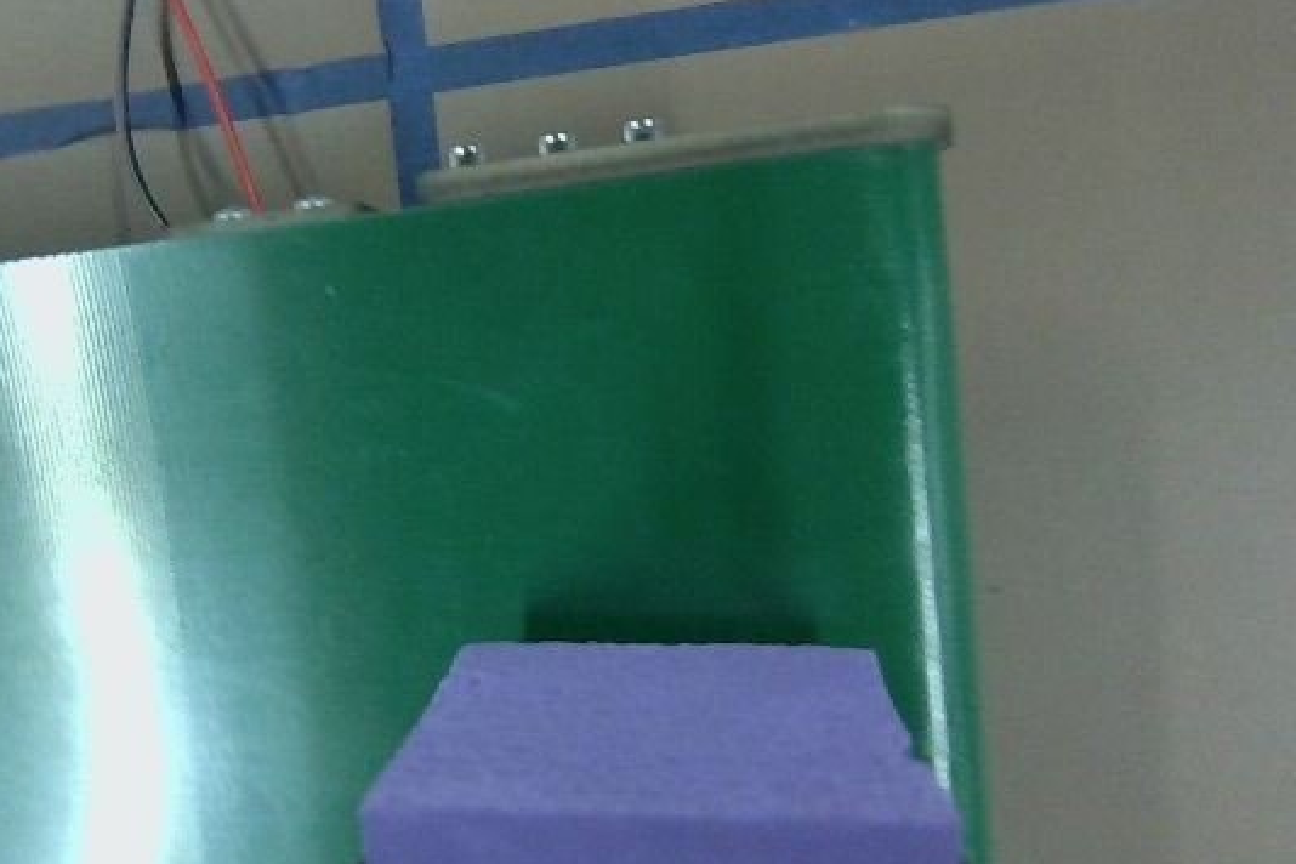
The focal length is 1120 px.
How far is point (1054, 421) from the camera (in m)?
0.232
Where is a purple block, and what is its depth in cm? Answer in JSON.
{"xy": [610, 823], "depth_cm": 11.5}
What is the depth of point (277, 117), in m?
0.250
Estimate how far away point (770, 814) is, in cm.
11.4
